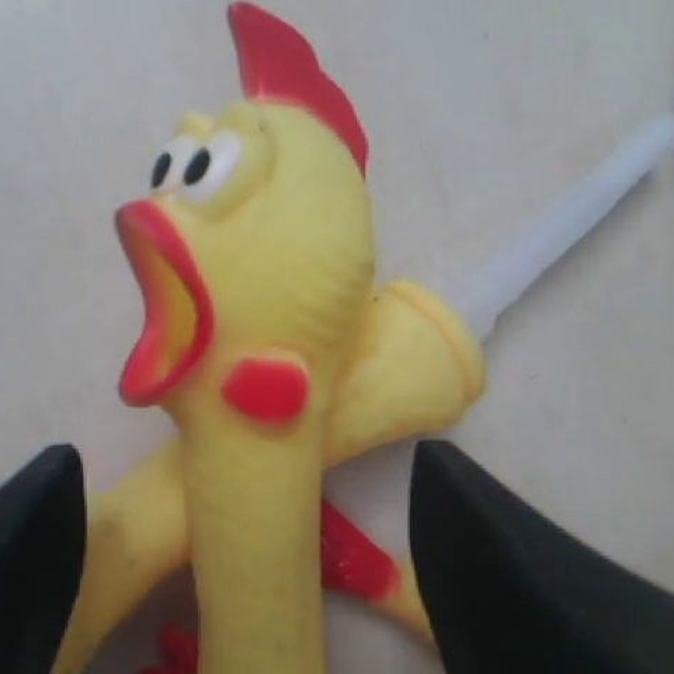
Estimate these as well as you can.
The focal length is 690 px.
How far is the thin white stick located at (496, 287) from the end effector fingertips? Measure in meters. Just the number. 0.117
